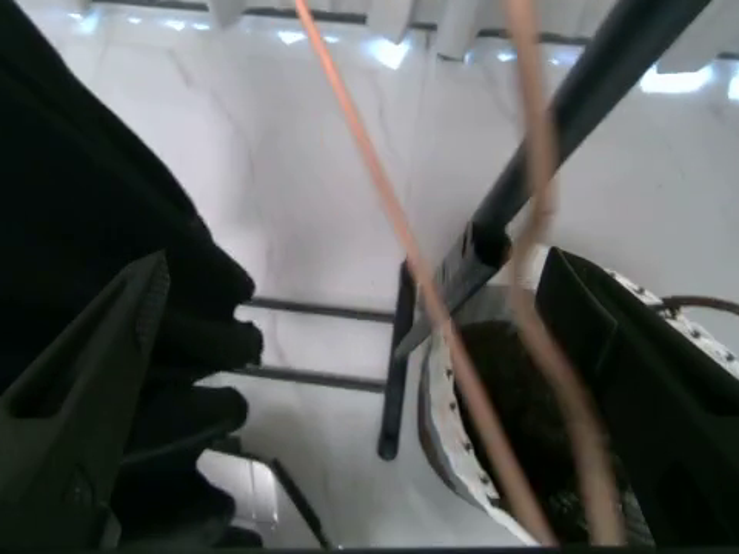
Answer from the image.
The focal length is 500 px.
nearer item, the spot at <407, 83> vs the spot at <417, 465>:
spot at <417, 465>
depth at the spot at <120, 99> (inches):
46
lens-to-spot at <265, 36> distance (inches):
48
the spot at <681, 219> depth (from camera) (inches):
44
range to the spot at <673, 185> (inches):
45
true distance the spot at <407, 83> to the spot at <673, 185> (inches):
25
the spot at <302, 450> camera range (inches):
39
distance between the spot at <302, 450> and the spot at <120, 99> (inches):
37
